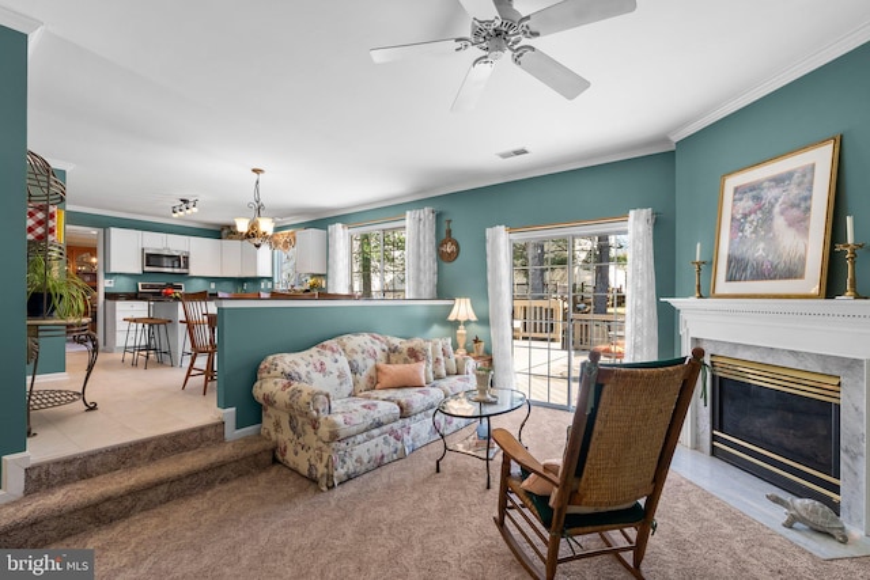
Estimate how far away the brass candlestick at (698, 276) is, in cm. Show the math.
Edge pixels: (699, 259), (696, 298)
Physical size ≈ 32.0 cm
Size in pixels = √((699 - 696)² + (298 - 259)²) = 39 px
Focal length ≈ 410 px
Depth = focal length · physical size / size in pixels = 410 · 32.0 / 39 = 336.4 cm
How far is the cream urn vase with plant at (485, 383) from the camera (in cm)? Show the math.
Edge pixels: (485, 368), (485, 402)
Physical size ≈ 27.6 cm
Size in pixels = 402 - 368 = 34 px
Depth = focal length · physical size / size in pixels = 410 · 27.6 / 34 = 332.8 cm
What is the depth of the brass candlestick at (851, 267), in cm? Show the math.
Edge pixels: (848, 242), (848, 298)
Physical size ≈ 31.7 cm
Size in pixels = 298 - 242 = 56 px
Depth = focal length · physical size / size in pixels = 410 · 31.7 / 56 = 232.1 cm
